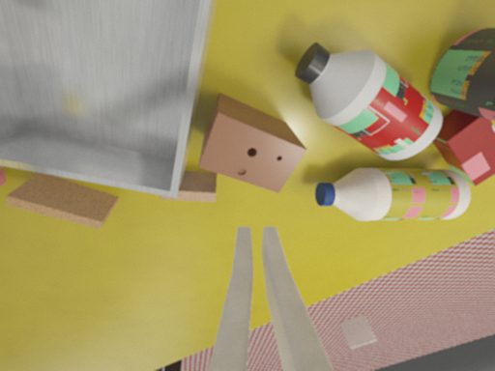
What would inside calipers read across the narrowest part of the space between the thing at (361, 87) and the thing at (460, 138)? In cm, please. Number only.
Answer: 5.7
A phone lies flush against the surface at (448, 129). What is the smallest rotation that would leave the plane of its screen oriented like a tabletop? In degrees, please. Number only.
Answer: 90
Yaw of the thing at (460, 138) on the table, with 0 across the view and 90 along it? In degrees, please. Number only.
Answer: 40
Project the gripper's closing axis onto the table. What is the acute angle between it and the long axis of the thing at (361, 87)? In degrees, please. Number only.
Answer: 28
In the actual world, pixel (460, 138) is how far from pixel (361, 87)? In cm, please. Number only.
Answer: 17.3
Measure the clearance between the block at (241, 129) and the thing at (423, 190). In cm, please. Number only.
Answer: 6.9
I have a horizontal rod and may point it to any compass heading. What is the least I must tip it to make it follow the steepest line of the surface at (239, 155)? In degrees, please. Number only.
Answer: 0
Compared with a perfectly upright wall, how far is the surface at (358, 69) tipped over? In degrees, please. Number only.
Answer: 44
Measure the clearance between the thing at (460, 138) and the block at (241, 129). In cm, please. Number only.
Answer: 18.4
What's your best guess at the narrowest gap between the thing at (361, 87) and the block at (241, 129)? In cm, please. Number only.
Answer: 2.8
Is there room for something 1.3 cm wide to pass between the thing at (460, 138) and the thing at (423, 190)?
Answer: no
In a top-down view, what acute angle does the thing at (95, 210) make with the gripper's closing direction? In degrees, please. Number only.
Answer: 28
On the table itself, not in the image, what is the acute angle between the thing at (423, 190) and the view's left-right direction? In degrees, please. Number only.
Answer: 4
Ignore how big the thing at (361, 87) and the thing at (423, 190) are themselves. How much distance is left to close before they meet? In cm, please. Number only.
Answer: 2.0
